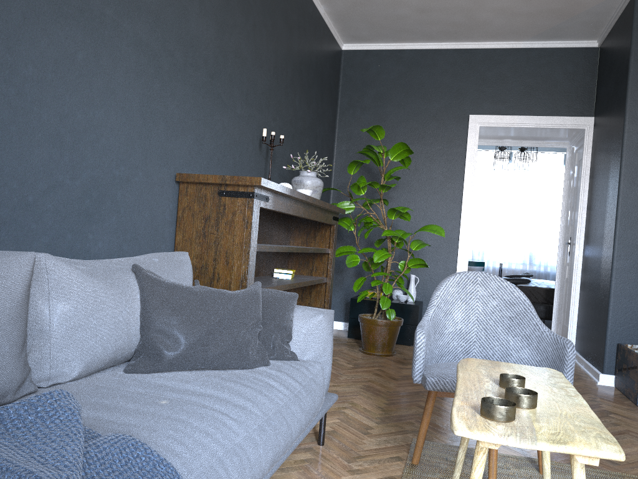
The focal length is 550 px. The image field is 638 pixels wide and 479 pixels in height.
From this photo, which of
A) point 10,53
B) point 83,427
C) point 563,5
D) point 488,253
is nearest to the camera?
point 83,427

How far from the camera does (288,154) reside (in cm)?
443

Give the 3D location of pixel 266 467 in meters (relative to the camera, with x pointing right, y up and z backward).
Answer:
(-0.14, -0.57, -1.45)

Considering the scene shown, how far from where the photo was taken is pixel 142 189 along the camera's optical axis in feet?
8.19

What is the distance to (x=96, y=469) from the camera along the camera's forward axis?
3.34 ft

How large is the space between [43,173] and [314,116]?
343 centimetres

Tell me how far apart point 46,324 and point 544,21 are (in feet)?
15.9

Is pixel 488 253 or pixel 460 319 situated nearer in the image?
pixel 460 319

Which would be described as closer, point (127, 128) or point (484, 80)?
point (127, 128)

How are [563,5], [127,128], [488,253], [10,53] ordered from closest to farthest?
[10,53] → [127,128] → [563,5] → [488,253]

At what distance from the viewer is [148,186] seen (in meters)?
2.54

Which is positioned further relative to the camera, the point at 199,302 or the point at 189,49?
the point at 189,49

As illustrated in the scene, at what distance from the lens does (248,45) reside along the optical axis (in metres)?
3.51

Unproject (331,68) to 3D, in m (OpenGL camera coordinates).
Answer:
(0.12, 1.78, -5.49)

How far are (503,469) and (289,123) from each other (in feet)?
9.87

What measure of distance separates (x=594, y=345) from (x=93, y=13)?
4.25m

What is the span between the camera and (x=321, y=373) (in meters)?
2.14

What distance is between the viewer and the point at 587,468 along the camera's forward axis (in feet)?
7.84

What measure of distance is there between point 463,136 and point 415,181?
640 millimetres

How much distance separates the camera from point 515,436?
106 cm

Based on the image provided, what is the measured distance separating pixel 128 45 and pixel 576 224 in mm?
4957

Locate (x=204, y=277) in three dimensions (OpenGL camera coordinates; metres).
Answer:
(-0.56, -0.14, -2.73)

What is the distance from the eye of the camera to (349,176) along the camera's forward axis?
19.1 feet
